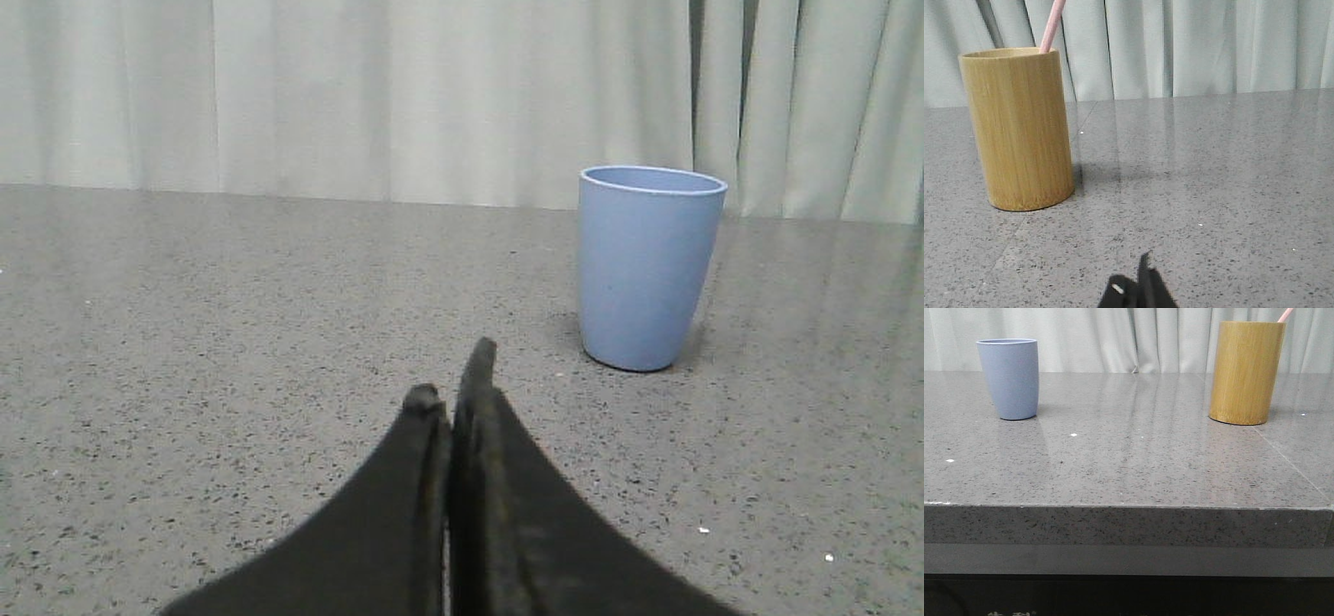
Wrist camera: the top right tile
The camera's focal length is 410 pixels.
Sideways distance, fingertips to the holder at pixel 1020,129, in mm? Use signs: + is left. +92
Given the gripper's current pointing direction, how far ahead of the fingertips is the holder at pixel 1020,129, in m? 0.232
